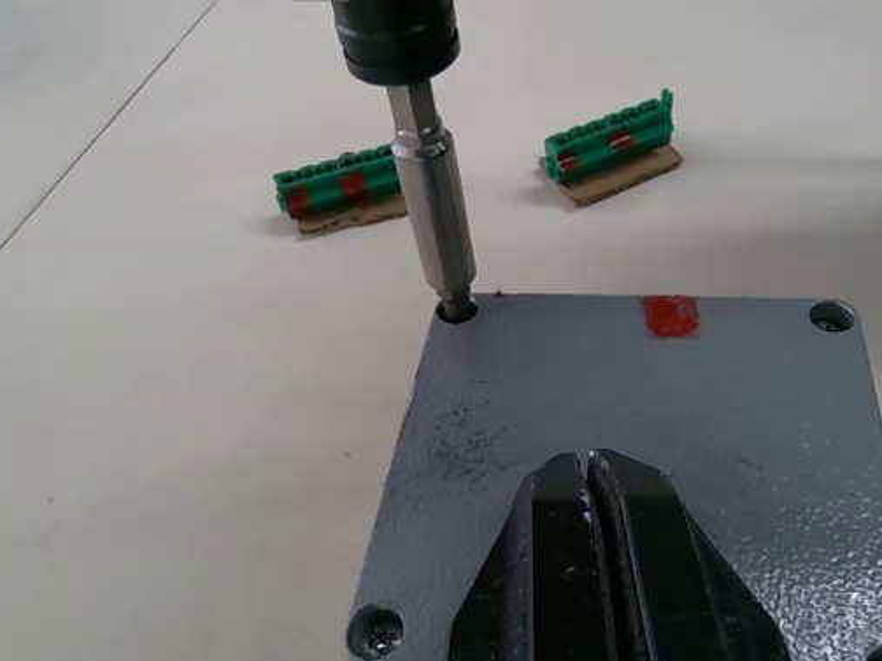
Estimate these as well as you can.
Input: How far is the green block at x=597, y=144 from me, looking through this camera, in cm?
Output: Roughly 23.2 centimeters.
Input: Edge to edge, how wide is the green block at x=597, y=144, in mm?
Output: I'd put it at 15 millimeters.
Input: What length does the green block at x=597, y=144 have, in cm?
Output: I'd put the green block at x=597, y=144 at 4.6 centimeters.
